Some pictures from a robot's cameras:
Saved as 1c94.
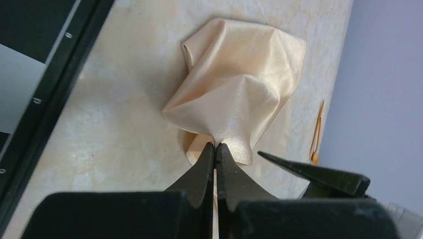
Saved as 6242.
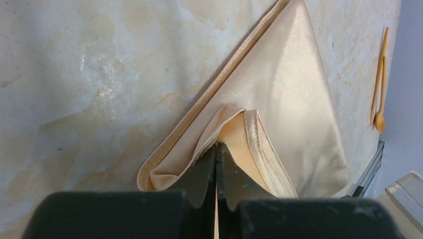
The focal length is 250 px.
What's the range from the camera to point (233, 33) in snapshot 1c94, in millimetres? 238 millimetres
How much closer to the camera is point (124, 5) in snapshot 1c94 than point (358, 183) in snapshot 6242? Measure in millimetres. 364 millimetres
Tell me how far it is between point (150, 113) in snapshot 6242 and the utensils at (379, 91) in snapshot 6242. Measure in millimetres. 531 millimetres
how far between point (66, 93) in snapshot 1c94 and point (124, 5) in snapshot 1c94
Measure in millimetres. 74 millimetres
